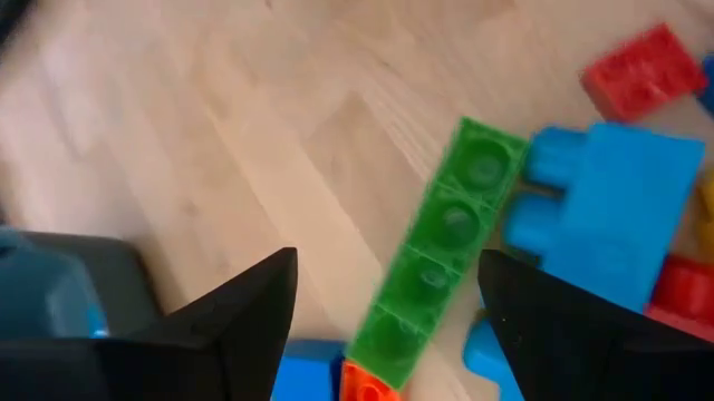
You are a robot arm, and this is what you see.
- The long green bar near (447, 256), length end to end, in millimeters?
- 127 mm
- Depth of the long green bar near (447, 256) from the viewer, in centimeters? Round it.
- 16 cm
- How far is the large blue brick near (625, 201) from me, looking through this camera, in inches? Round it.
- 6 in
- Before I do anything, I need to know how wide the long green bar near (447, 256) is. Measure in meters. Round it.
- 0.03 m
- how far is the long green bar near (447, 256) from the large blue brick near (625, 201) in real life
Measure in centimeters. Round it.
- 7 cm
